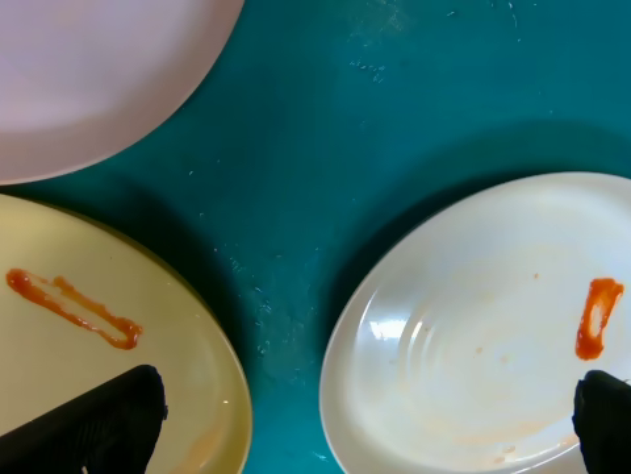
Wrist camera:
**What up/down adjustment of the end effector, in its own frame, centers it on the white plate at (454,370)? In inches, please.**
2.9 inches down

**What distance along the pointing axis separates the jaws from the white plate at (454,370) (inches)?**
Approximately 3.3 inches

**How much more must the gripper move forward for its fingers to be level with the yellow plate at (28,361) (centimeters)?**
Approximately 6.0 centimeters

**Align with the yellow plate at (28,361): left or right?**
Left

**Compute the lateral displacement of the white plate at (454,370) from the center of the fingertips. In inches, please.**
1.6 inches to the right

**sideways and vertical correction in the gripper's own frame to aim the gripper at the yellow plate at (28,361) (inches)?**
5.4 inches to the left; 1.9 inches down

